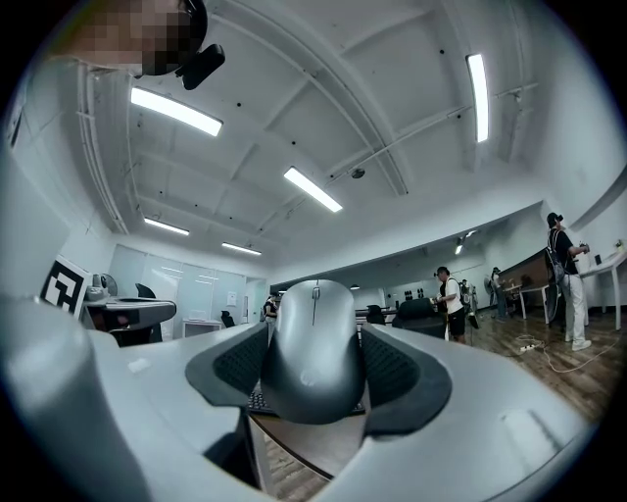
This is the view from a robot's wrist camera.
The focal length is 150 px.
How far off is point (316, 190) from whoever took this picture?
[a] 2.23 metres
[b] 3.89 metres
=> a
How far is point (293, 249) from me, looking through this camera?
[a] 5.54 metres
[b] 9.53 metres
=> a
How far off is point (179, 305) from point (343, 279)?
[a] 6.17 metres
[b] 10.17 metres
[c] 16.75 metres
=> a
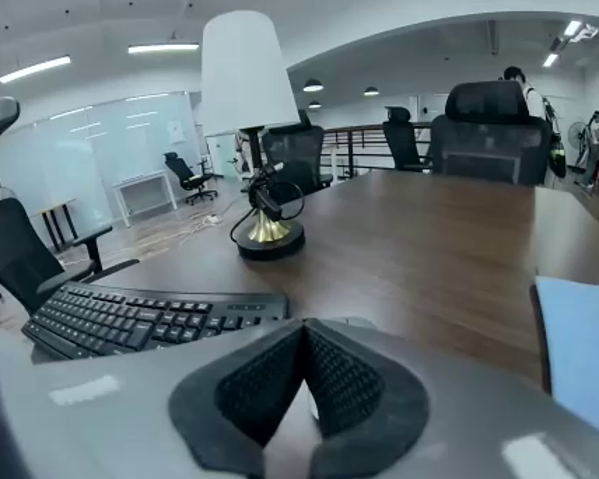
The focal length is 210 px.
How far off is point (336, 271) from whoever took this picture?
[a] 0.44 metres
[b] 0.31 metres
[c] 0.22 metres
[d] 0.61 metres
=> b
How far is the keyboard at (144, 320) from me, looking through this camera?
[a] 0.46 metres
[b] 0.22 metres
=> b
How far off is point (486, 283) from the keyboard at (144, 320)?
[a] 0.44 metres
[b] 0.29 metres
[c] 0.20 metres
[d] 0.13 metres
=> a
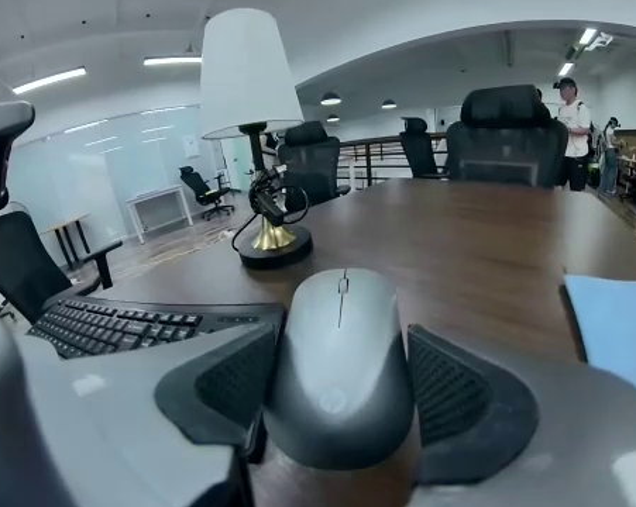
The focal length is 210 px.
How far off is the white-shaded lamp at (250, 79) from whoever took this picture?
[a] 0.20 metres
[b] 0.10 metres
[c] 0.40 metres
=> a
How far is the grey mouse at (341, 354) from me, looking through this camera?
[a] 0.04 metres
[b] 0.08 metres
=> b
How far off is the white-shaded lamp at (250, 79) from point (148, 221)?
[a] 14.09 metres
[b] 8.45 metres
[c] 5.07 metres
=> c
